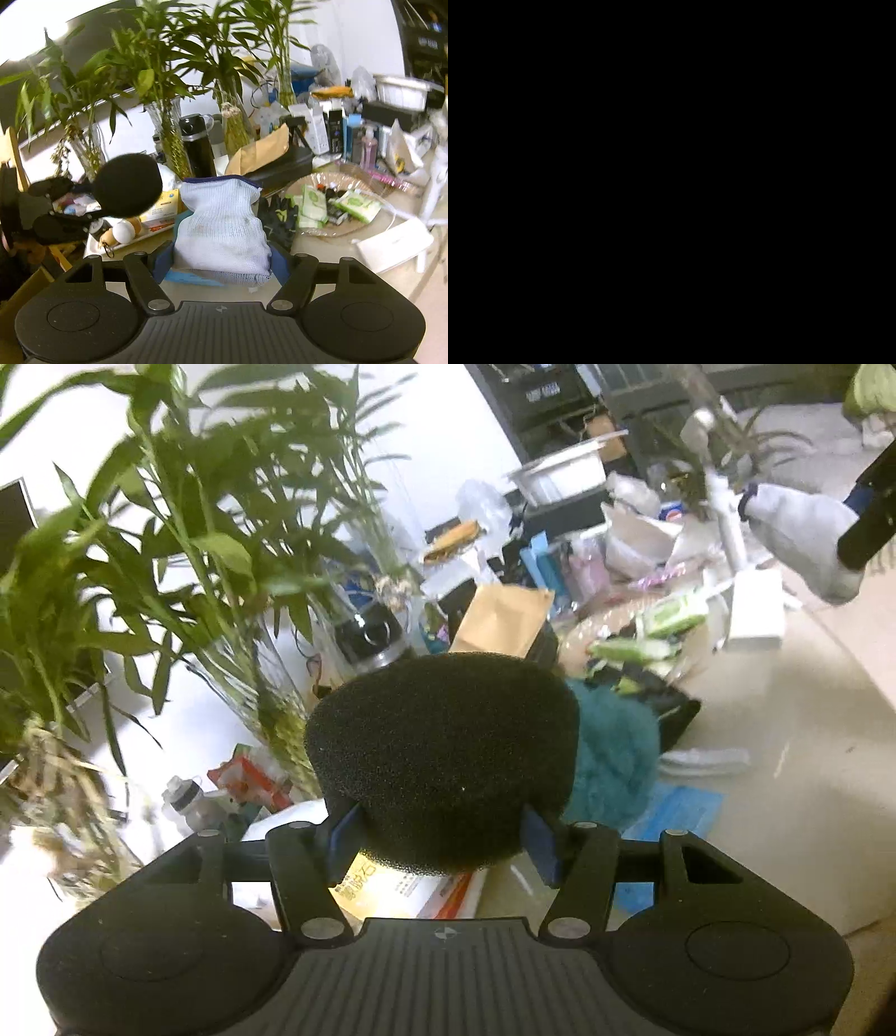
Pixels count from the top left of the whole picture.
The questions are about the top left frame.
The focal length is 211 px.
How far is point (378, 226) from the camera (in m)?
0.34
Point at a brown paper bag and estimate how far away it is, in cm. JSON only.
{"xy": [263, 154], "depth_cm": 50.8}
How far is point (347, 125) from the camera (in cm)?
54.8
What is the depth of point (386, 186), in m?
0.42
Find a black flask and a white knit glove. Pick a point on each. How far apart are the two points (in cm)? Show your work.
Black flask: at (197, 145), depth ≈ 47.2 cm
White knit glove: at (223, 227), depth ≈ 12.4 cm
Offset in the image plane ≈ 14.2 cm
Depth offset = 47.2 - 12.4 = 34.8 cm
Total distance = sqrt(offset in the image plane^2 + depth offset^2) = sqrt(14.2^2 + 34.8^2) = 37.6 cm
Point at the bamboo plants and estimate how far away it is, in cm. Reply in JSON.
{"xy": [159, 58], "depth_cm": 44.1}
